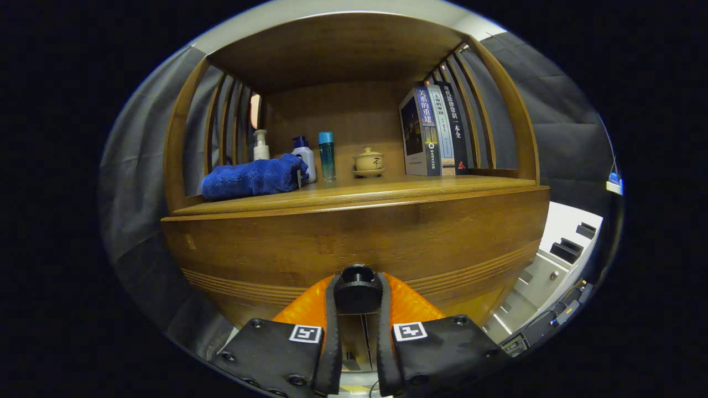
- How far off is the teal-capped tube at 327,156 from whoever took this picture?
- 17.2 in
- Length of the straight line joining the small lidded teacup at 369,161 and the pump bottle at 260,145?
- 11.7 in
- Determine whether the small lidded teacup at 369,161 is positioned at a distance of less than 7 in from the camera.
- No
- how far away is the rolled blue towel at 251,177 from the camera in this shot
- 9.1 in
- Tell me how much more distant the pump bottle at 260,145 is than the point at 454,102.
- 3.8 in
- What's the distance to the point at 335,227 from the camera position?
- 6.0 in
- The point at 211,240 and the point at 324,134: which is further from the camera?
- The point at 324,134
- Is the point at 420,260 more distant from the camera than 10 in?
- No
